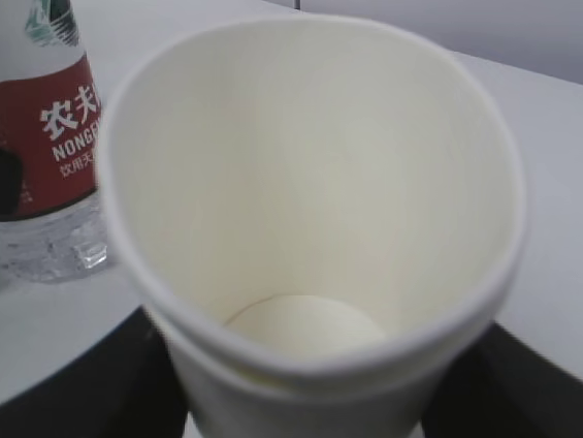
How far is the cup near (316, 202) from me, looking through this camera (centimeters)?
12.9 centimeters.
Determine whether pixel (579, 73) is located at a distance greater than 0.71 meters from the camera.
No.
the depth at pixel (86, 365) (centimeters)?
8.1 centimeters.
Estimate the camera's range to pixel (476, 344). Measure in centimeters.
8.5 centimeters.
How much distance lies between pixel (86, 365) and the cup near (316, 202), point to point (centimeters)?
6.7 centimeters.
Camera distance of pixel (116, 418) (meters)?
0.069 meters.
